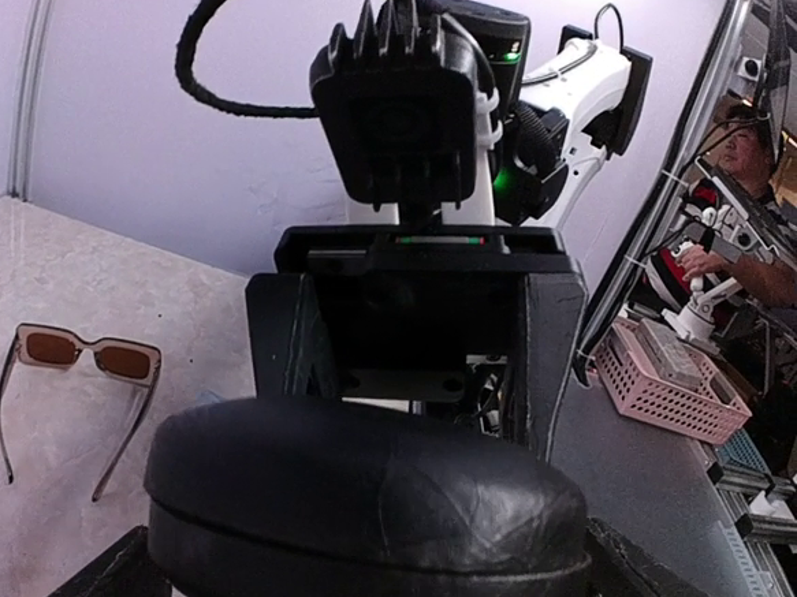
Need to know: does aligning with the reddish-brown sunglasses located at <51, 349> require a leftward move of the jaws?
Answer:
Yes
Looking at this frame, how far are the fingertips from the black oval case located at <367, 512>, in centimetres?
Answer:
4.5
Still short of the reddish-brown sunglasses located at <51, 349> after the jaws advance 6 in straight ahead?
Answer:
Yes
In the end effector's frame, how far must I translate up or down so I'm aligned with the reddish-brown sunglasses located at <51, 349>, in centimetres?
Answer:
down by 10.9
